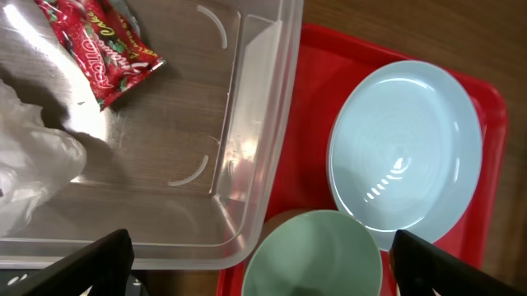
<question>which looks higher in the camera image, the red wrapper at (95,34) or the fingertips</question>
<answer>the red wrapper at (95,34)</answer>
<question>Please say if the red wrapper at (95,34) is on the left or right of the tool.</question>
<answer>left</answer>
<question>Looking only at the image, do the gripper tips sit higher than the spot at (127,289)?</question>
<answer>yes</answer>
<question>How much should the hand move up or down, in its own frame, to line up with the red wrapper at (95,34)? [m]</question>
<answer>0.064m up</answer>
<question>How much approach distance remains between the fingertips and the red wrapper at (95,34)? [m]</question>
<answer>0.108m</answer>
